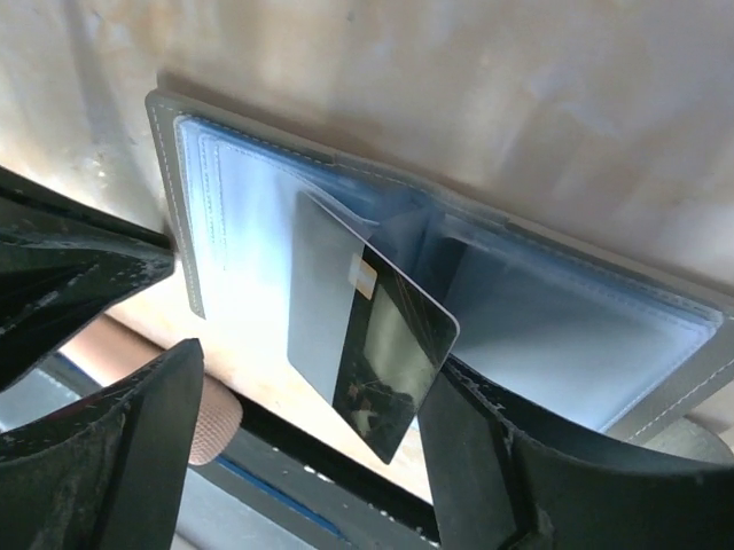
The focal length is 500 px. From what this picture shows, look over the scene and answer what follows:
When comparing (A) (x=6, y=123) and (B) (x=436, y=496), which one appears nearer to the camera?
(B) (x=436, y=496)

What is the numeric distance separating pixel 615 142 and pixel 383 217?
0.156 feet

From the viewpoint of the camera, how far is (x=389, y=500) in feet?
0.856

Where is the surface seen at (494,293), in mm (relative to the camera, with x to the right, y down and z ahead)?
(30, 5, 121)

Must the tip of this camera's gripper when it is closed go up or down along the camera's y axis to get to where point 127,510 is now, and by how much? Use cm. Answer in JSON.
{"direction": "down", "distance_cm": 2.1}

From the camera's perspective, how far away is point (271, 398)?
239mm

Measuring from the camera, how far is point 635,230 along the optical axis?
108 millimetres

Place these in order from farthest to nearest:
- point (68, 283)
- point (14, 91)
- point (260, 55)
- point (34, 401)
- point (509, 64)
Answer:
point (34, 401) > point (14, 91) > point (68, 283) > point (260, 55) > point (509, 64)

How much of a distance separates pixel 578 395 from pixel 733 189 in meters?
0.058

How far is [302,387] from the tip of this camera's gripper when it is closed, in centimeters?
7.7

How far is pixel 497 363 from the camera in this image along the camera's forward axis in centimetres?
13.4

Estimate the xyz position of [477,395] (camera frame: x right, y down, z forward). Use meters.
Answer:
(0.021, 0.024, 0.100)

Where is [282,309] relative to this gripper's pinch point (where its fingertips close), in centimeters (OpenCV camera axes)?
(-1.1, -1.0, 1.8)

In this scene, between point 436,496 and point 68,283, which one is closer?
point 436,496

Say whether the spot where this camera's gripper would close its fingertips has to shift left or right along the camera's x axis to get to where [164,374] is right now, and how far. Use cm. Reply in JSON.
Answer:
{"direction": "left", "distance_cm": 2.7}

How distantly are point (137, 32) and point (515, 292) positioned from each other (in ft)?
0.391

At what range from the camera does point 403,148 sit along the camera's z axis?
11.8cm

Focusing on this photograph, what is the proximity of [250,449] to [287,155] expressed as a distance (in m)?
0.223

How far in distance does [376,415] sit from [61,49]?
14.8 cm

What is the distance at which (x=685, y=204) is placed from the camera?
0.101 meters

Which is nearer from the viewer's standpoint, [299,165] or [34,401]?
[299,165]

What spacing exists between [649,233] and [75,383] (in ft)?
1.290

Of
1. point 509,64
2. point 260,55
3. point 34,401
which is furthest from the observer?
point 34,401

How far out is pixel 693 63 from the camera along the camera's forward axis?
8.6 cm

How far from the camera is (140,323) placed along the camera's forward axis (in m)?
0.250

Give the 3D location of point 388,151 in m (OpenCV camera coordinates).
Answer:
(0.005, -0.030, 0.121)

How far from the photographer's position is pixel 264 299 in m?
0.168
